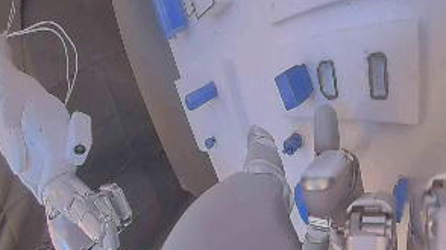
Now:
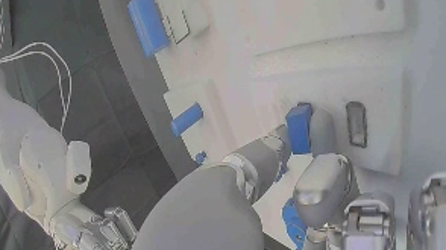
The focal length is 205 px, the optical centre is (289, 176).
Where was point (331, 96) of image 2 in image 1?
[352, 50]
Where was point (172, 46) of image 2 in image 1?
[191, 25]
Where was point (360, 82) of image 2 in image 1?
[380, 33]
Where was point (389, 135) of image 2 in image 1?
[408, 82]
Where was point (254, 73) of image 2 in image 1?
[275, 41]
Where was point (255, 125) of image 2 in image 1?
[272, 97]
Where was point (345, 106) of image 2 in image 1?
[366, 58]
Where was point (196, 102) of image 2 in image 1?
[211, 80]
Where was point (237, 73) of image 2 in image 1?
[257, 44]
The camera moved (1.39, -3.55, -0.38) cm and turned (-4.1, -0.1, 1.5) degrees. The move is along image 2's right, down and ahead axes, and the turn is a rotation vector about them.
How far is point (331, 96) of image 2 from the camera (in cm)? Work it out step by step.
In image 1: (352, 50)
Lens distortion: too large to triangulate
Estimated depth ~ 11.6 cm
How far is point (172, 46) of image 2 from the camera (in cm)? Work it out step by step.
In image 1: (191, 25)
Lens distortion: too large to triangulate
Estimated depth ~ 21.8 cm
